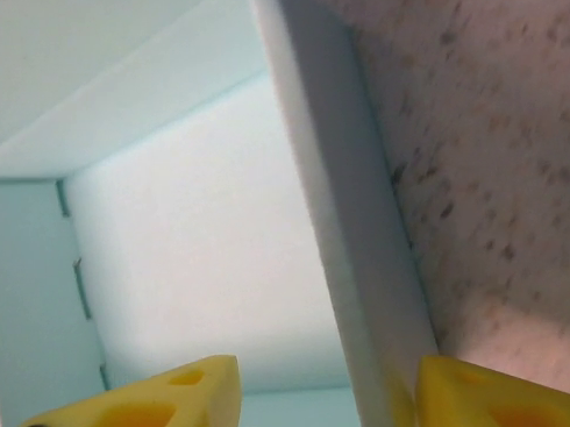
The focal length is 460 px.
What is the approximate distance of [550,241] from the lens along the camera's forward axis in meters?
0.10

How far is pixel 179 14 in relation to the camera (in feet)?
0.33

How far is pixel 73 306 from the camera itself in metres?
0.20

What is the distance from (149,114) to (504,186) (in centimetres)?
11.0

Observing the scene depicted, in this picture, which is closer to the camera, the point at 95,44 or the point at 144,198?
the point at 95,44

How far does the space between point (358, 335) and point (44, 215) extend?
162 millimetres

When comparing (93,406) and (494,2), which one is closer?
(93,406)

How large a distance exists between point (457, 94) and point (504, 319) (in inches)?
2.24

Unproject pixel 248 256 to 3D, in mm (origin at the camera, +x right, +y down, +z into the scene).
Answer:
(-12, 14, 150)

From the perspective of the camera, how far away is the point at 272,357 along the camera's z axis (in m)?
0.15

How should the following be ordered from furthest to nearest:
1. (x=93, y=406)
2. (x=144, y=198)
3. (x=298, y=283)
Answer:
(x=144, y=198)
(x=298, y=283)
(x=93, y=406)

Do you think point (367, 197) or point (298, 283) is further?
point (298, 283)

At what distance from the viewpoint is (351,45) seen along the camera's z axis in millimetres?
124

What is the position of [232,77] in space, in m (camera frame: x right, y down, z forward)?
(-0.015, -0.040, 0.136)

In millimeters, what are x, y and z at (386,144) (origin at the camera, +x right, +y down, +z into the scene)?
(28, -19, 121)

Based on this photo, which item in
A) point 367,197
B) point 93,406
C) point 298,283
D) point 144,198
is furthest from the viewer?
point 144,198

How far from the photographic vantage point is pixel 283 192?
0.14 m

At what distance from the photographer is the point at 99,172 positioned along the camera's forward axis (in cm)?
18.8

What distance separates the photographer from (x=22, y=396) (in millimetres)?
180

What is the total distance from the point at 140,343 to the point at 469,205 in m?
0.14

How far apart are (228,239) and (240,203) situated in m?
0.01

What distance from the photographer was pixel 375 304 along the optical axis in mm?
89

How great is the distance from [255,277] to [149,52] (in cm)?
7.4
